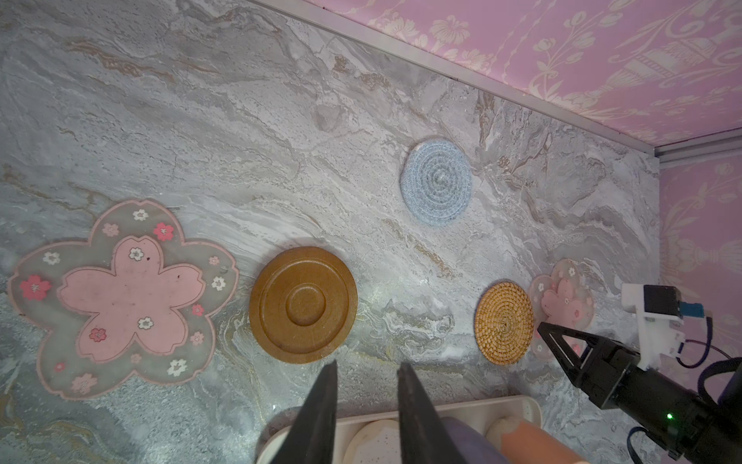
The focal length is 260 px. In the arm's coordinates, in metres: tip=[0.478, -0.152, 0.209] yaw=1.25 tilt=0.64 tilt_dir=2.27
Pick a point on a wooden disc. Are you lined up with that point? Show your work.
Wooden disc: pixel (305, 295)
Going straight down, the gripper lands at: (299, 292)
Gap right in the image ≈ 0.006 m
Gap up in the image ≈ -0.003 m
Image right, in the arm's axes = (cos(yaw), sin(yaw)) = (cos(1.25), sin(1.25)) = (0.315, 0.949)
Image up, in the arm's axes = (-sin(yaw), cos(yaw)) = (-0.949, 0.315)
Move = gap right * image right + gap up * image up = 0.006 * (0.315, 0.949) + (-0.003) * (-0.949, 0.315) = (0.005, 0.005) m
Target = tip + move = (0.478, -0.152) + (0.005, 0.005) = (0.483, -0.147) m
Distance to move = sqrt(0.005^2 + 0.005^2) = 0.007 m
Lined up (within 0.02 m)? 0.007 < 0.02, so yes
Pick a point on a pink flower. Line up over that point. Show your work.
Pink flower: pixel (163, 231)
Going straight down, the gripper lands at: (299, 292)
Gap right in the image ≈ -0.118 m
Gap up in the image ≈ 0.058 m
Image right, in the arm's axes = (cos(yaw), sin(yaw)) = (cos(1.25), sin(1.25)) = (0.315, 0.949)
Image up, in the arm's axes = (-sin(yaw), cos(yaw)) = (-0.949, 0.315)
Move = gap right * image right + gap up * image up = -0.118 * (0.315, 0.949) + 0.058 * (-0.949, 0.315) = (-0.092, -0.094) m
Target = tip + move = (0.478, -0.152) + (-0.092, -0.094) = (0.386, -0.246) m
Distance to move = sqrt((-0.092)^2 + (-0.094)^2) = 0.132 m
Lined up before the move (within 0.02 m)? 0.132 >= 0.02, so no
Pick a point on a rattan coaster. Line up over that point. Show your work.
Rattan coaster: pixel (503, 319)
Going straight down, the gripper lands at: (299, 292)
Gap right in the image ≈ 0.282 m
Gap up in the image ≈ -0.052 m
Image right, in the arm's axes = (cos(yaw), sin(yaw)) = (cos(1.25), sin(1.25)) = (0.315, 0.949)
Image up, in the arm's axes = (-sin(yaw), cos(yaw)) = (-0.949, 0.315)
Move = gap right * image right + gap up * image up = 0.282 * (0.315, 0.949) + (-0.052) * (-0.949, 0.315) = (0.138, 0.251) m
Target = tip + move = (0.478, -0.152) + (0.138, 0.251) = (0.616, 0.099) m
Distance to move = sqrt(0.138^2 + 0.251^2) = 0.286 m
Lined up before the move (within 0.02 m)? 0.286 >= 0.02, so no
